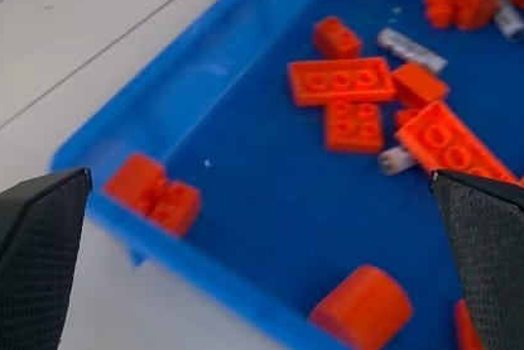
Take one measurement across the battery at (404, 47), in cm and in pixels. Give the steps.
True span ≈ 4.8 cm
Edge pixels: (379, 33), (442, 70)
Span in pixels = √((442 - 379)² + (70 - 33)²) = 73 px
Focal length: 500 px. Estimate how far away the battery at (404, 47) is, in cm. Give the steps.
Depth = focal length · true span / span in pixels = 500 · 4.8 / 73 = 32.9 cm
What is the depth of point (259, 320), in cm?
18.9
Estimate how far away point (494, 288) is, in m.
0.081
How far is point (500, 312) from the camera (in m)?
0.080
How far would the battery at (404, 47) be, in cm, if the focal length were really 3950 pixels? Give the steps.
Depth = focal length · true span / span in pixels = 3950 · 4.8 / 73 = 259.7 cm
